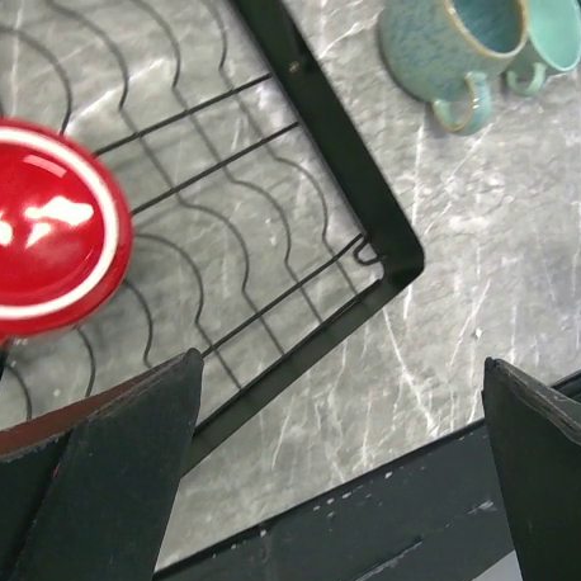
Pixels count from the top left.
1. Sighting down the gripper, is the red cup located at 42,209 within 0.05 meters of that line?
no
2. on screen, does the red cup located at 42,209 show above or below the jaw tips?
above
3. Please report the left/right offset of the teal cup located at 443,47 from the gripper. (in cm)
right: 6.3 centimeters
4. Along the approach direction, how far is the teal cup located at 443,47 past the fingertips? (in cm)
approx. 30.2 centimeters
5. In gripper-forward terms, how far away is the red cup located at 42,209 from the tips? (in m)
approx. 0.063 meters
